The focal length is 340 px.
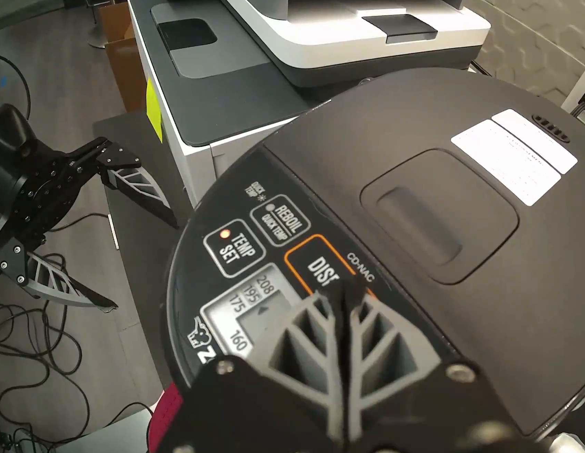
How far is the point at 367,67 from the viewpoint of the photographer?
31.5cm

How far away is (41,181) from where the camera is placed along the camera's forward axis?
0.266 metres

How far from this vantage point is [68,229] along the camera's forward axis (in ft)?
5.064

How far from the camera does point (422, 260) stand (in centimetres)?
12.5

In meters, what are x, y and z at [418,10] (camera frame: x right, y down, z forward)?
(0.143, -0.256, 0.350)

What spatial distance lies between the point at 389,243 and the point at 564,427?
19.15 inches

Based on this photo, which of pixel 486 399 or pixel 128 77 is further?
pixel 128 77

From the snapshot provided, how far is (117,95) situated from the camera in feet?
6.959

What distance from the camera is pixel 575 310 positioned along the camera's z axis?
4.59 inches

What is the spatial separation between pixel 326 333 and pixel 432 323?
0.047 meters

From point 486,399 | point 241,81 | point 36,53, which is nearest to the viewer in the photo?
point 486,399

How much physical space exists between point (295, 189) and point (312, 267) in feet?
0.125

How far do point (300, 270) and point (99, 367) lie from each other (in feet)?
4.540

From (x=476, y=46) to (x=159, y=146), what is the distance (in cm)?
50.0

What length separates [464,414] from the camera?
0.060m

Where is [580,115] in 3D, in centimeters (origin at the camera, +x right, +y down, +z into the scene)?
(39.0, -15.1, 37.1)

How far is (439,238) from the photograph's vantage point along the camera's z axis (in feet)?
0.426

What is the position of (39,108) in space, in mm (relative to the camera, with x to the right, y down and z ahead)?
(-1643, -736, 2026)

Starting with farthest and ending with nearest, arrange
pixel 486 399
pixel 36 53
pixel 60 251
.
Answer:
1. pixel 36 53
2. pixel 60 251
3. pixel 486 399

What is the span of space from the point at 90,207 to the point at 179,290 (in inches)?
69.40

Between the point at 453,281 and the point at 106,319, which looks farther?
the point at 106,319

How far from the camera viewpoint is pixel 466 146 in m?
0.160

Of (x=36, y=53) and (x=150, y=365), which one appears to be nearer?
(x=150, y=365)
